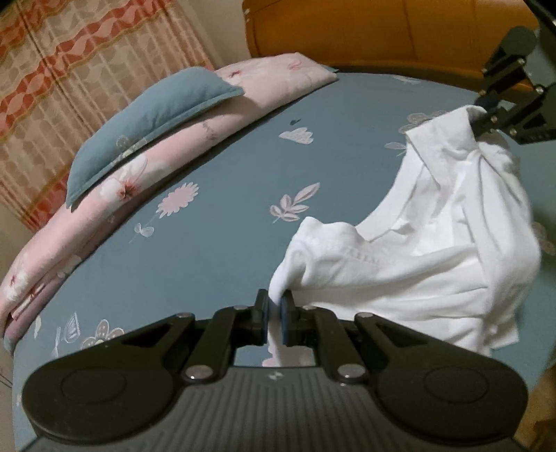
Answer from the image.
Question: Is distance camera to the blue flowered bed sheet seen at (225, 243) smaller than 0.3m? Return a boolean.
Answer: false

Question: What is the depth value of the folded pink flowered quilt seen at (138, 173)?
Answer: 0.711m

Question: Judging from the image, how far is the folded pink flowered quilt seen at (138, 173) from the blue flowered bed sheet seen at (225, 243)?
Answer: 0.442m

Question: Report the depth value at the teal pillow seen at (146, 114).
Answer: 0.684m

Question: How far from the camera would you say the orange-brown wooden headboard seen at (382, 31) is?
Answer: 0.661m

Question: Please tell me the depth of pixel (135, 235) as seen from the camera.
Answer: 0.674m

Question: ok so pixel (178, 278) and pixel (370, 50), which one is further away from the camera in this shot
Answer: pixel (370, 50)

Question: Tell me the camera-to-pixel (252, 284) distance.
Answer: 0.408m

